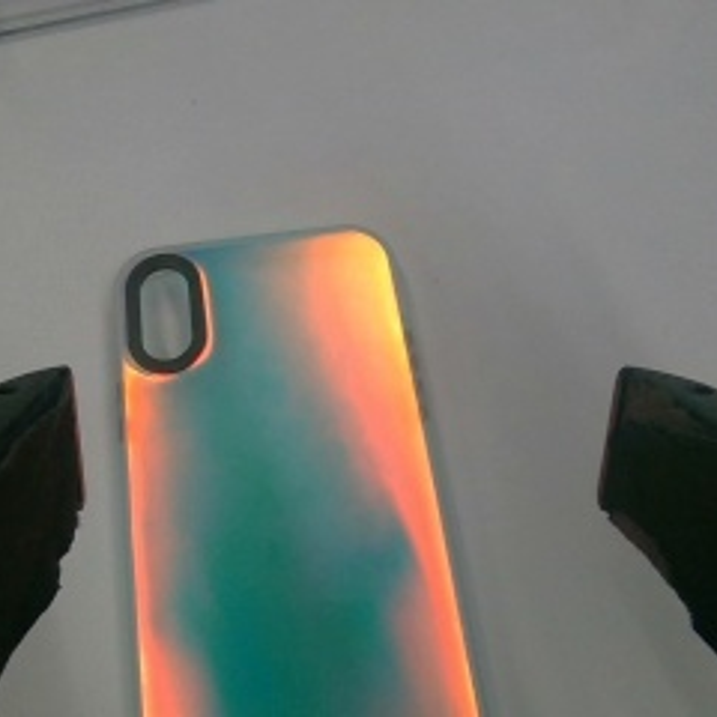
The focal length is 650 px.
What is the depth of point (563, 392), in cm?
17.0
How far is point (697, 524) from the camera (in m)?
0.077
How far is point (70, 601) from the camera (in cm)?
15.2
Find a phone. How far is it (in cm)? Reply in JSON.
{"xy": [300, 619], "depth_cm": 15.1}
